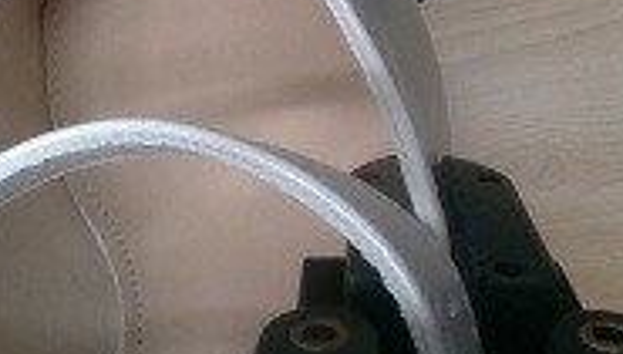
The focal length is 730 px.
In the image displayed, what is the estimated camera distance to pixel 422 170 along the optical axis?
0.315 ft

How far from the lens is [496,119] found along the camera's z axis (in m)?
0.301

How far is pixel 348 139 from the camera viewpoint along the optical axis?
14.4 cm

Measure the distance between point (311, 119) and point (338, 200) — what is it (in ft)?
0.211

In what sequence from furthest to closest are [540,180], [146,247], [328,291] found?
[540,180] > [146,247] > [328,291]

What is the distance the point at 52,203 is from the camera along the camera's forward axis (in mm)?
142

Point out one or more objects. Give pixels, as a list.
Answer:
- held sandal (193, 123)

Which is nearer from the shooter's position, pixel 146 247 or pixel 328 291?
pixel 328 291

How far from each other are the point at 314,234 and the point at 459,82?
19.1 cm

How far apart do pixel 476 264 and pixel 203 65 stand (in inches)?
3.52

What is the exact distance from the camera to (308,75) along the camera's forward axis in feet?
0.477

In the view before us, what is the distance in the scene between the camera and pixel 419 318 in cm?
7.9

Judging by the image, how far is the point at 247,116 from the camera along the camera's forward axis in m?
0.153

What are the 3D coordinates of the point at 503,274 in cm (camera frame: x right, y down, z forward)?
(2.1, 1.1, 8.0)

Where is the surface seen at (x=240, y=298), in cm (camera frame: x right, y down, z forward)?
(-1.4, 2.5, 14.9)

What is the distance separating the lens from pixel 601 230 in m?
0.273

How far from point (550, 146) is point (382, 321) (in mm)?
227

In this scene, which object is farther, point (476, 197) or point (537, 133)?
point (537, 133)
